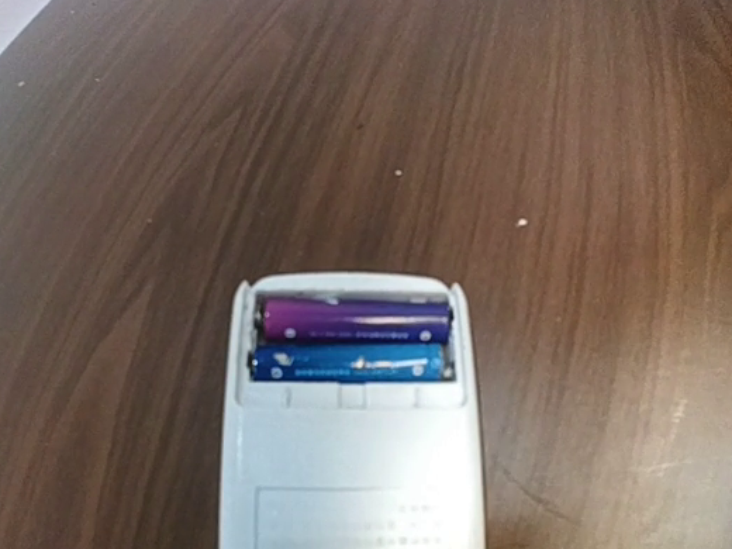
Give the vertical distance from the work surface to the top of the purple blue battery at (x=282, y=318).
2.6 cm.
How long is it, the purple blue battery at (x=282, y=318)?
4.2 cm.
